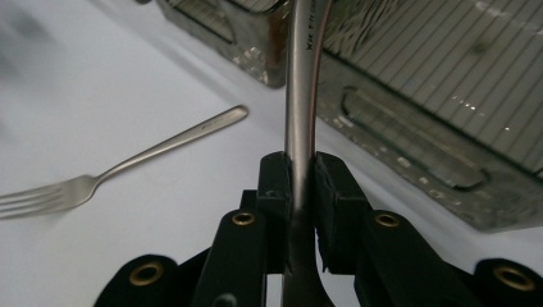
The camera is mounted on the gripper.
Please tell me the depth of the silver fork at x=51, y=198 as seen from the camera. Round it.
22 centimeters.
